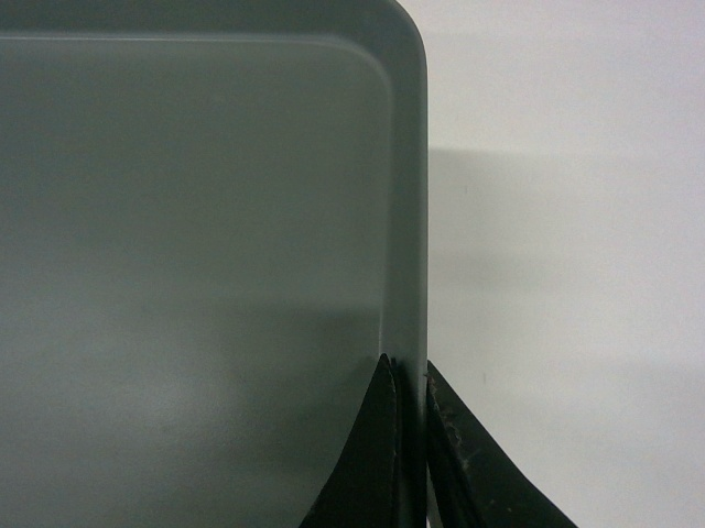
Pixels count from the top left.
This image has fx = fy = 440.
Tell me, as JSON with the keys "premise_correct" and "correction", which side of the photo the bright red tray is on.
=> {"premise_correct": false, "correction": "The tray is not bright red; it is grey, and it is on the left side of the photo."}
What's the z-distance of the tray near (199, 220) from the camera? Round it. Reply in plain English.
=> 5 in.
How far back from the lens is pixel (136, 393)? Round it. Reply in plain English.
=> Around 4 in.
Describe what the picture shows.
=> A close view from above shows the rounded corner of a grey tray-like object on a pale surface, with a dark pointed gripper finger on either side of its rim.
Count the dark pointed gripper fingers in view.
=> Two fingers.
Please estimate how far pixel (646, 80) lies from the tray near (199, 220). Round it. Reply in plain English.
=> It's about 10 in.
